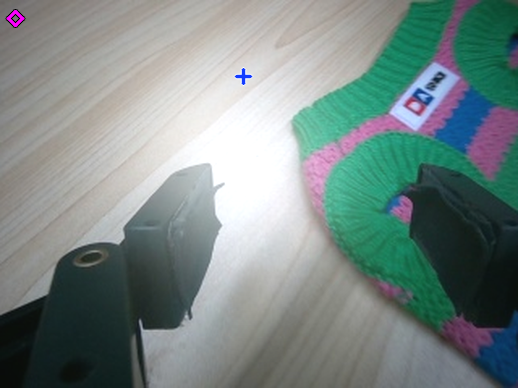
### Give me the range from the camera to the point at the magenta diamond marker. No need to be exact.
~19 cm

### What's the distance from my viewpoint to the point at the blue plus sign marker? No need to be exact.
~17 cm

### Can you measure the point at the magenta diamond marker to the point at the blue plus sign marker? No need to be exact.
~13 cm

